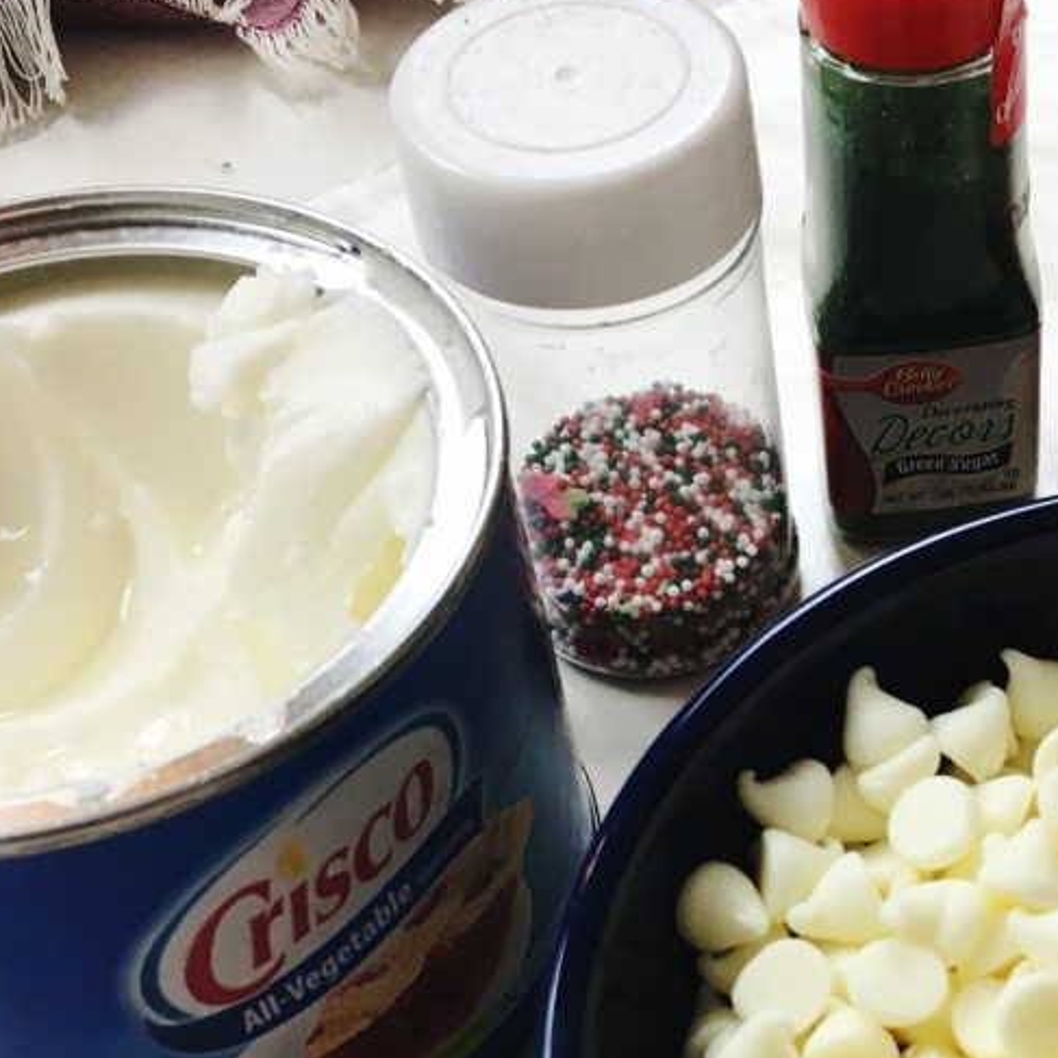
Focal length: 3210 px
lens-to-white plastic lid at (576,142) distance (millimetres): 410
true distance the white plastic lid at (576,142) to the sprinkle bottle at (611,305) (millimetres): 22
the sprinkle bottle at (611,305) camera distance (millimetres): 421
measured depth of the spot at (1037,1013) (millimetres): 365
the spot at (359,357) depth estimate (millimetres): 389
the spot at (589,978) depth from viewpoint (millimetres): 367
